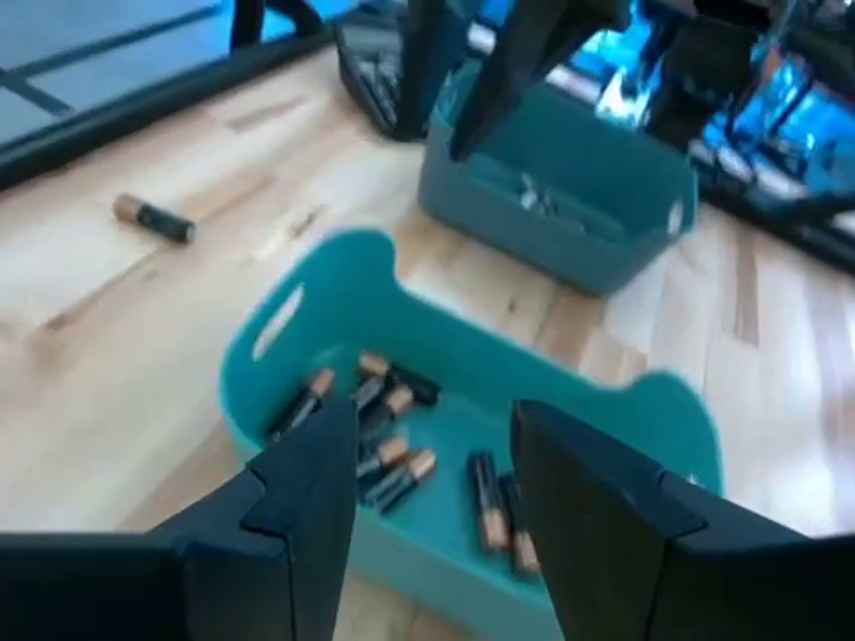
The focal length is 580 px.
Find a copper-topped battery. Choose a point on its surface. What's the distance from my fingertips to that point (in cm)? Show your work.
Where the fingertips would meet: at (438, 428), depth ≈ 11.0 cm
Copper-topped battery: at (480, 462), depth ≈ 29.5 cm
Ahead = object depth - fingertip depth = 29.5 - 11.0 = 18.5 cm
Right of the fingertips ≈ 3.9 cm
Down from the fingertips ≈ 5.0 cm
Total distance = √(ahead² + right² + down²) = √(18.5² + 3.9² + 5.0²) = 19.6 cm
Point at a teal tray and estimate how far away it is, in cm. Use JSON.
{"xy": [337, 310], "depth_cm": 30.8}
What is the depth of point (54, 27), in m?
2.278
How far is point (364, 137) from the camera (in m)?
0.506
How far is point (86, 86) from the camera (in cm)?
207.0
